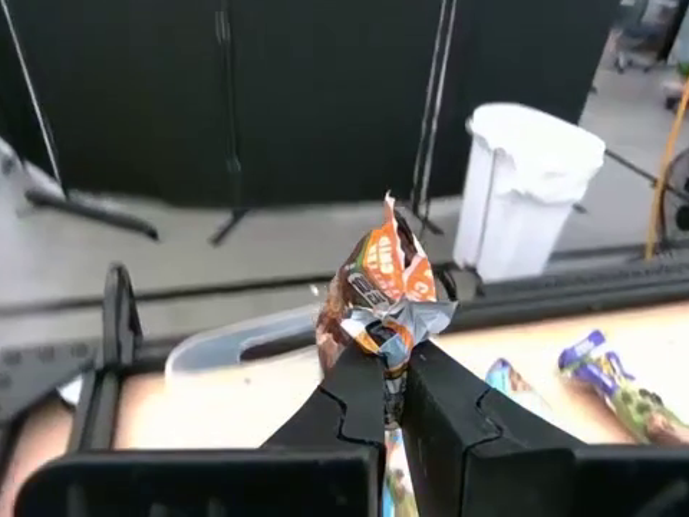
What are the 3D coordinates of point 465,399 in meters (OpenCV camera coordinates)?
(0.018, 0.021, 0.070)

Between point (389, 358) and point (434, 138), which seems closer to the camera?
point (389, 358)

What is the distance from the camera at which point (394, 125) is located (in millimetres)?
2057

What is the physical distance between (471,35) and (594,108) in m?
2.695

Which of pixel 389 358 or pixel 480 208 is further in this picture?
pixel 480 208

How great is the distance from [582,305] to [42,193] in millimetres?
2447

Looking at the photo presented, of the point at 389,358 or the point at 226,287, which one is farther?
the point at 226,287

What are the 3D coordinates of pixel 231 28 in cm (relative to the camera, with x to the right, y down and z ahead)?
(-43.0, -87.6, 176.3)

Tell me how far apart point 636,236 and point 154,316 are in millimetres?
2187

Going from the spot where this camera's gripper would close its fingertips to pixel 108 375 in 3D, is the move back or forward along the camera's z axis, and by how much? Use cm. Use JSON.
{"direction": "forward", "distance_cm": 18.8}

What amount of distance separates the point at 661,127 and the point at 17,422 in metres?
4.469

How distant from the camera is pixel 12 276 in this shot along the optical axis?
1.729 m

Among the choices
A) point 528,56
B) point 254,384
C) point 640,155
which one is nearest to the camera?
point 254,384

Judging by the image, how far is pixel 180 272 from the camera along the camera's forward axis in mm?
1808

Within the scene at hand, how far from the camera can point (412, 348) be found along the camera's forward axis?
91 mm

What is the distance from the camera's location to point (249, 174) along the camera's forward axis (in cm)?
213.5

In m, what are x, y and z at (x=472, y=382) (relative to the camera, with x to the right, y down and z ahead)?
(0.021, 0.020, 0.077)

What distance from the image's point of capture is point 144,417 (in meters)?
0.295

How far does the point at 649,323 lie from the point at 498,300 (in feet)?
0.457

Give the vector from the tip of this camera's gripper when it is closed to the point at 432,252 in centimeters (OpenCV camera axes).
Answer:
(36.9, -4.7, 189.5)

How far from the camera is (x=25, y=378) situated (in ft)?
0.933

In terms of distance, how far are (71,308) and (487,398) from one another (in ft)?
5.999

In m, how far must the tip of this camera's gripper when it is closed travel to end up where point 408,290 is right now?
0.020

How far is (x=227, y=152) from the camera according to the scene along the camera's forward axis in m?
2.065

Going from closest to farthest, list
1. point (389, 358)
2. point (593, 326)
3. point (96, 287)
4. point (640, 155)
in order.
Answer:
point (389, 358) → point (593, 326) → point (96, 287) → point (640, 155)

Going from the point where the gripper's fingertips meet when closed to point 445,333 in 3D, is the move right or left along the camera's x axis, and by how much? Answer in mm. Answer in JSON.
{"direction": "right", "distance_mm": 72}

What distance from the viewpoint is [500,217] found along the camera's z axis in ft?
5.350
